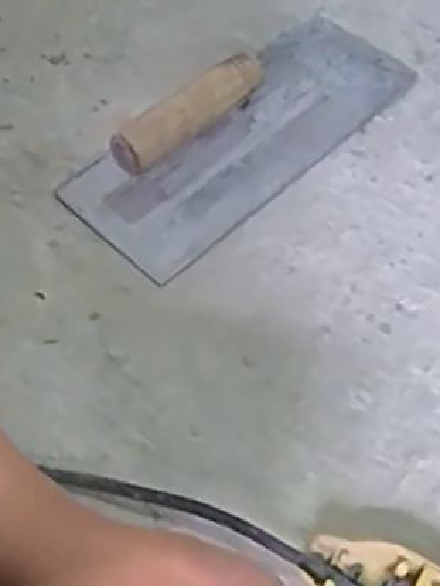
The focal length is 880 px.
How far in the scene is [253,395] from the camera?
0.522 m

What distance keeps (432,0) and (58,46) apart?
320mm

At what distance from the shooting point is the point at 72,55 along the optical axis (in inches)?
26.73

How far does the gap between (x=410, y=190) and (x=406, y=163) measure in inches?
0.95

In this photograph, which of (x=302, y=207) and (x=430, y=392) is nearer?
(x=430, y=392)

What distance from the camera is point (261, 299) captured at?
1.833 ft

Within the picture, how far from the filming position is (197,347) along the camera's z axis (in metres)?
0.535

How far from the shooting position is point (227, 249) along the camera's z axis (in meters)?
0.580

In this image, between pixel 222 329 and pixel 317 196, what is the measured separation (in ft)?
0.422

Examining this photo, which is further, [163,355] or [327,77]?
[327,77]

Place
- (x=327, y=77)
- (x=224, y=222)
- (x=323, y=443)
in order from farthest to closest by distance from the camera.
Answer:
(x=327, y=77) → (x=224, y=222) → (x=323, y=443)

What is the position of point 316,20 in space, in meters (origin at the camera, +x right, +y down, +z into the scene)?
(0.081, -0.228, 0.722)

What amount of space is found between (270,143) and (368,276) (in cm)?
12.6

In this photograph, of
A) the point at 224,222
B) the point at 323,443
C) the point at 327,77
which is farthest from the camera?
the point at 327,77

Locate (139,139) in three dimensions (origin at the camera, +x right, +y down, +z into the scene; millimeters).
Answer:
(-49, -94, 527)

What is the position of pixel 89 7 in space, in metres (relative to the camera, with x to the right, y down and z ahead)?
(-0.108, -0.238, 0.708)

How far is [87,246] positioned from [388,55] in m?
0.296

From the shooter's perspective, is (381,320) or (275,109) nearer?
(381,320)

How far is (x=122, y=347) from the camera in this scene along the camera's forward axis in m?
0.533

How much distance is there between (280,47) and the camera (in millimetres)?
693

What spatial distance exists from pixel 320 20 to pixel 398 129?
134 mm

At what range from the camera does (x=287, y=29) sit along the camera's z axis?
0.710 meters

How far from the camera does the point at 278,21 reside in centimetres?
70.8
